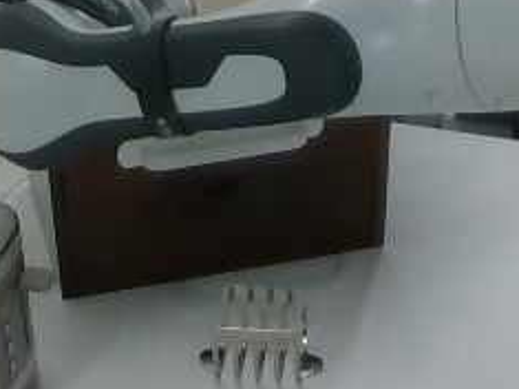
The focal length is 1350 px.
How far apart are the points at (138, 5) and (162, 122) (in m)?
0.113
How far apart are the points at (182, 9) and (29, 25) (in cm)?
12.6
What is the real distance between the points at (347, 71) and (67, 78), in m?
0.162
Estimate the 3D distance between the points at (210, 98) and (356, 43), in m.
0.084
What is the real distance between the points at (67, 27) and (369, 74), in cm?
18.2
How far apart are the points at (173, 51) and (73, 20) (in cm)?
8.5
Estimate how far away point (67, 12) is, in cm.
80.3
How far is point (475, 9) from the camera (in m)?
0.670
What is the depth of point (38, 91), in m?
0.779
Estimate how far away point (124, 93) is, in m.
0.757
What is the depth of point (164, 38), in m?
0.736
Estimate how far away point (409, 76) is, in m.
0.704
